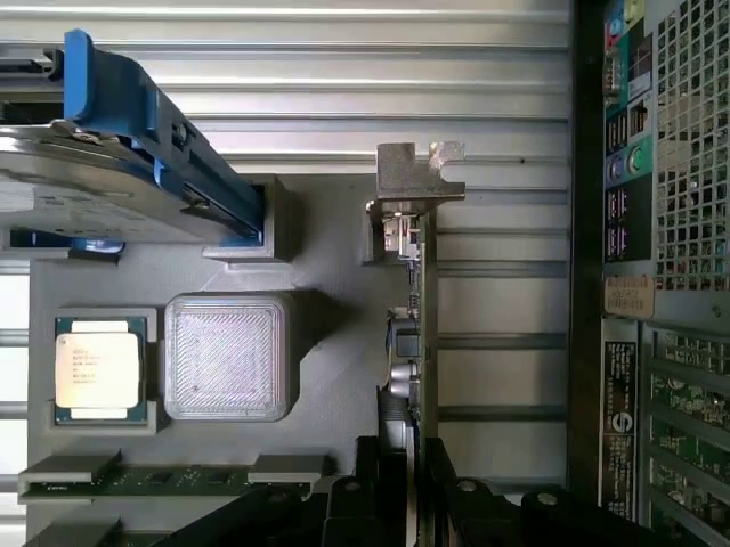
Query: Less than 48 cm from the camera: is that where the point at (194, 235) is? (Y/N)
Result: Y
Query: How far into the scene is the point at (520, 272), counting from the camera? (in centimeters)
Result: 24.3 cm
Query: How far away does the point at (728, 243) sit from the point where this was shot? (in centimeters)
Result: 14.6 cm
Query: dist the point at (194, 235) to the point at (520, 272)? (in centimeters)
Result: 16.7 cm
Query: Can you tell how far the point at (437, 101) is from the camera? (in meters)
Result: 0.245 m
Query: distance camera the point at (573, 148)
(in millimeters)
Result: 226 mm
